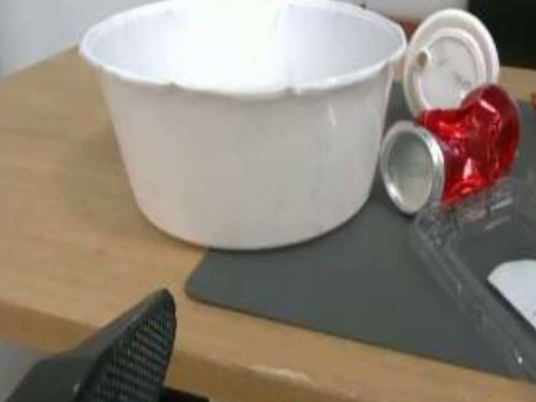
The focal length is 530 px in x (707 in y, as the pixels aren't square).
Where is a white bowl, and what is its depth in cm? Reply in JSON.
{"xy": [246, 98], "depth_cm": 28.9}
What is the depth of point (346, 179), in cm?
35.5
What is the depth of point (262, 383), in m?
0.277
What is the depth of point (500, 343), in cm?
28.4
